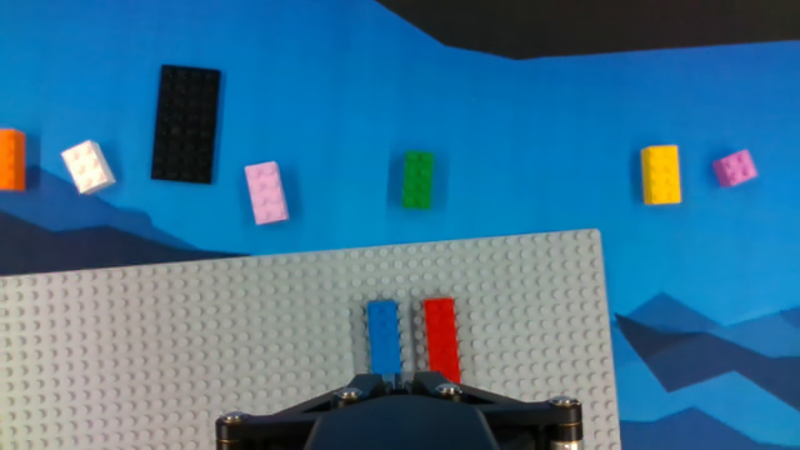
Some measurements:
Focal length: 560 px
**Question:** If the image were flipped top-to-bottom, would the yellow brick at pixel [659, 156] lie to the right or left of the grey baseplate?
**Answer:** right

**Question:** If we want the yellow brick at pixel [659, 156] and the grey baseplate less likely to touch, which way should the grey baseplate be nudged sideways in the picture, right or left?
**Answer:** left

